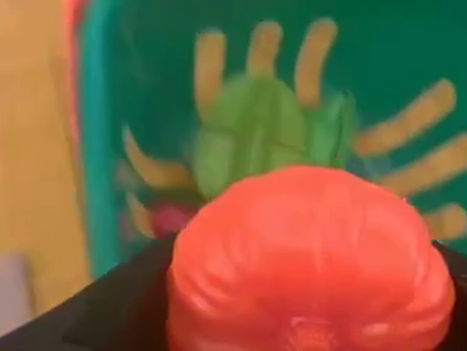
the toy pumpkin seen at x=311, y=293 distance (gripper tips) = 2.9 centimetres
